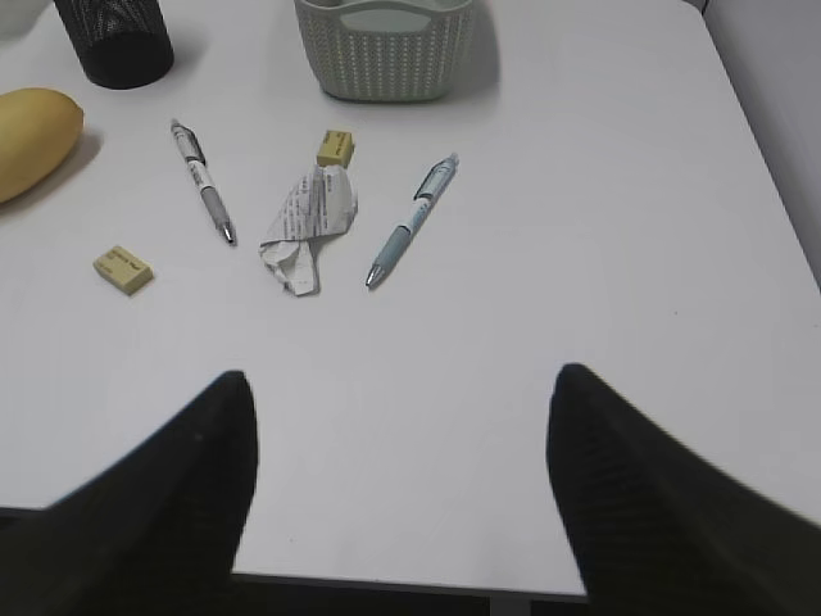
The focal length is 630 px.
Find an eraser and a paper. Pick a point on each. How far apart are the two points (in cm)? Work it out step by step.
Eraser: at (118, 266), depth ≈ 41.0 cm
Paper: at (321, 205), depth ≈ 43.0 cm
Difference in the image plane ≈ 13.5 cm
Depth difference = 43.0 − 41.0 = 2.0 cm
Straight-line distance = √(difference in the image plane² + depth difference²) = √(13.5² + 2.0²) = 13.6 cm
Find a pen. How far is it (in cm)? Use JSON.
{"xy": [440, 176], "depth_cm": 47.4}
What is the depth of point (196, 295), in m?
0.410
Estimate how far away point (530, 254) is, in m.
0.437
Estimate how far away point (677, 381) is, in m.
0.378
